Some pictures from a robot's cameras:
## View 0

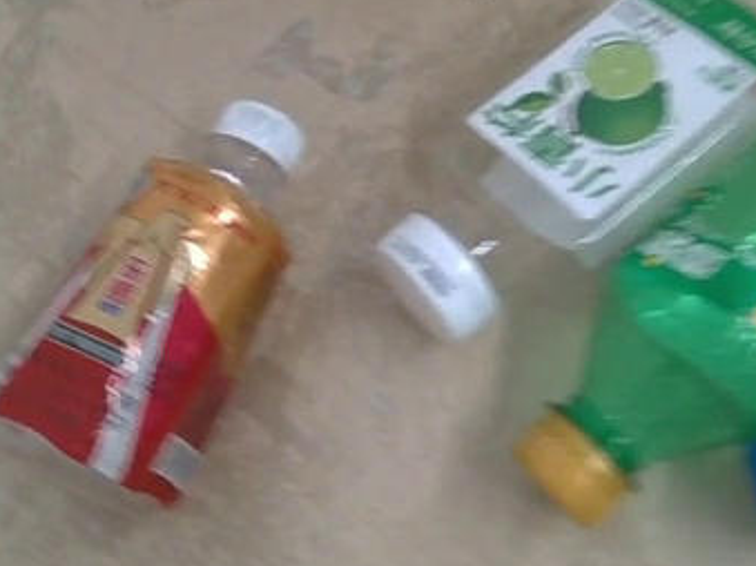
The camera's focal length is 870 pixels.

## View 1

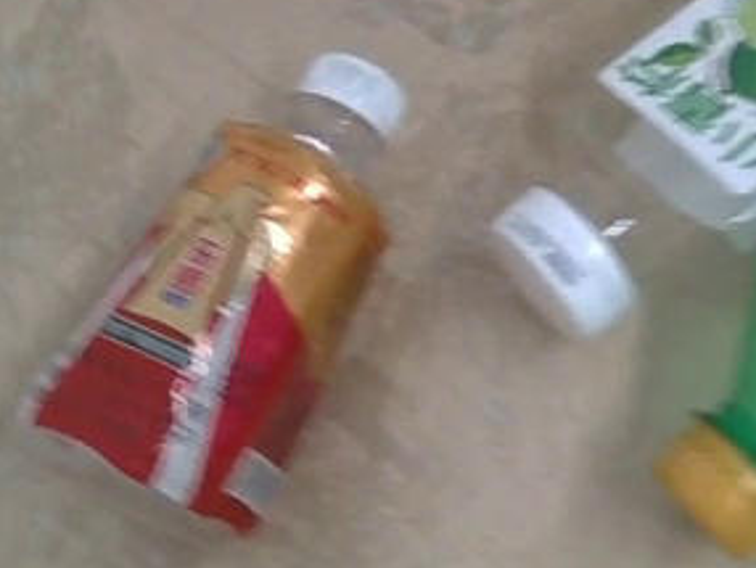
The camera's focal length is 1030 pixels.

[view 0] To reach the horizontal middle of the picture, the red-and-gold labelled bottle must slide right.
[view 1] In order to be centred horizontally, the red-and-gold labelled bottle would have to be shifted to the right.
